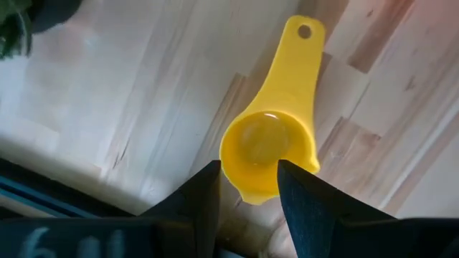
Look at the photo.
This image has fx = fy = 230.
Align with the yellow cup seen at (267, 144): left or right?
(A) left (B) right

B

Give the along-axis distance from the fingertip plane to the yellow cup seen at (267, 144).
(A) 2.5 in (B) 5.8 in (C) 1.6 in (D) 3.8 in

D

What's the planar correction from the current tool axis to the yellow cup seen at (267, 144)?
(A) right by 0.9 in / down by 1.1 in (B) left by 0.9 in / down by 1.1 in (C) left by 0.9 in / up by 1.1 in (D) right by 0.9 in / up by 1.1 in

A

